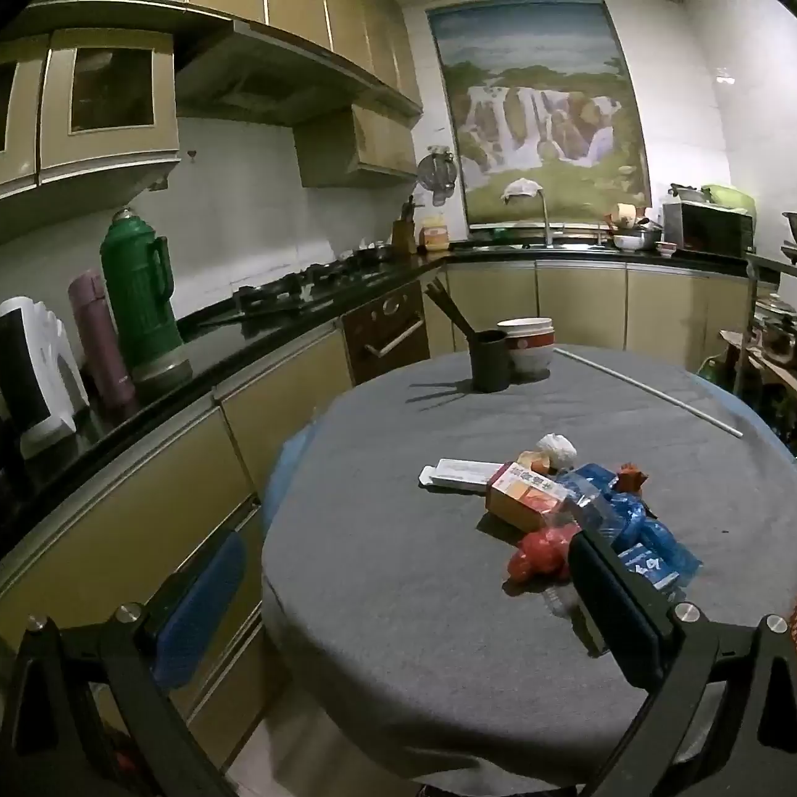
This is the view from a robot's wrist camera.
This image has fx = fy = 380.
Toward the dark holder at <489, 352>: must the white stick at <718, 421> shift left or right in the frame?
(A) right
(B) left
Answer: B
Is the dark holder at <489, 352> less than 5.5 inches in width?
(A) Yes
(B) No
Answer: A
